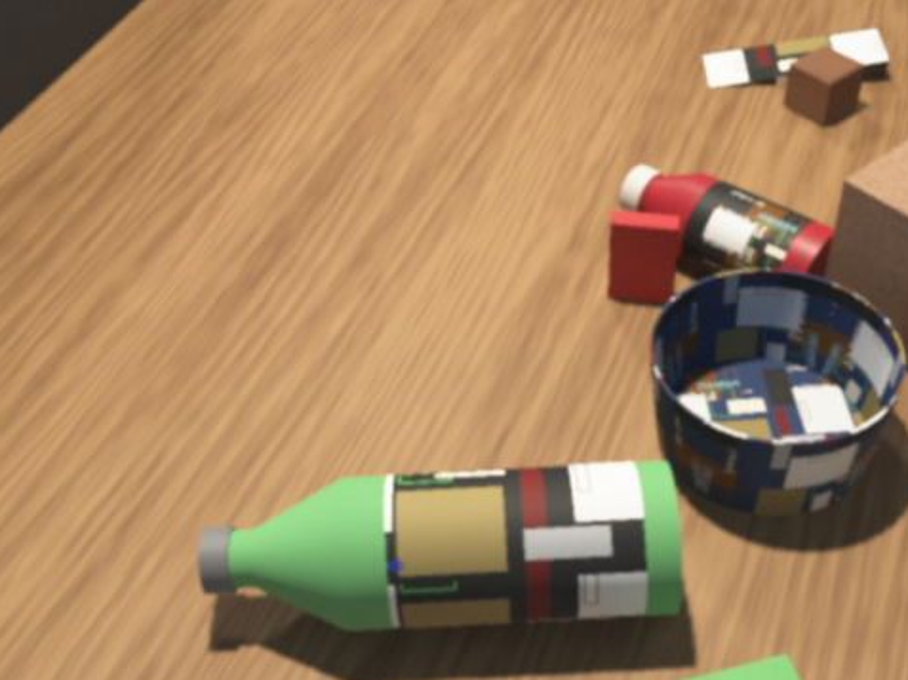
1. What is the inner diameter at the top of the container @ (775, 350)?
about 11.9 centimeters
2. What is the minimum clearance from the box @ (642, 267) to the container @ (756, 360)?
about 4.7 centimeters
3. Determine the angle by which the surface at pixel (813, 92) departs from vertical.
about 0 degrees
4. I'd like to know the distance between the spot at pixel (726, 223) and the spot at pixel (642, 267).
about 5.3 centimeters
